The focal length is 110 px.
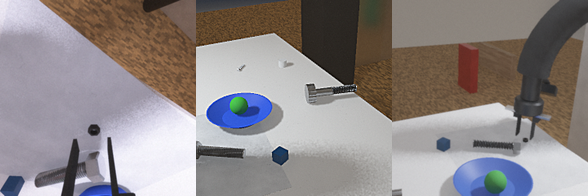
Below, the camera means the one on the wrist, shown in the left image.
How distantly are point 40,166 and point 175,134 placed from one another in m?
0.214

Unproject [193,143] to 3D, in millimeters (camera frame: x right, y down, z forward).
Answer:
(134, 63, 147)

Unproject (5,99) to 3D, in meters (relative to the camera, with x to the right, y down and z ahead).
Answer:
(-0.095, 0.001, 0.112)

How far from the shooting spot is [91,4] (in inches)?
28.05

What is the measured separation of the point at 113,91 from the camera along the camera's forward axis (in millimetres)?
106

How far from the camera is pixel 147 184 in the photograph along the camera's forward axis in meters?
0.218

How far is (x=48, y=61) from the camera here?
92 millimetres

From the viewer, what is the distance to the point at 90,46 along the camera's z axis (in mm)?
85

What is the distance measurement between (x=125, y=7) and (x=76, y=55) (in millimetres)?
876

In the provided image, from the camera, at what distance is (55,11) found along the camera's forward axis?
73.5 centimetres

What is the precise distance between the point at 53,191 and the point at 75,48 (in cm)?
30.5

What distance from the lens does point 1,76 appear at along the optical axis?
0.325 feet

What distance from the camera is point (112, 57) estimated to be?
88.9cm

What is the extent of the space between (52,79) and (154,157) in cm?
18.4

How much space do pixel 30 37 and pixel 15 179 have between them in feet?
0.806

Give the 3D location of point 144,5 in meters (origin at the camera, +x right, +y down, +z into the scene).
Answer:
(0.301, -0.599, 0.688)

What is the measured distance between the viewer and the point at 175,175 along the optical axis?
19.8cm
